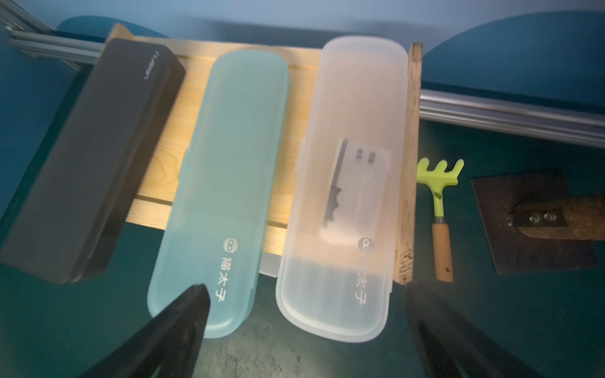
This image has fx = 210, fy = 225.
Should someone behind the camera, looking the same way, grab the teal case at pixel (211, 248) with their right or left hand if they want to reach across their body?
Right
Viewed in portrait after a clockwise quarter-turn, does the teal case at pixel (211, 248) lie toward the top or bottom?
Top
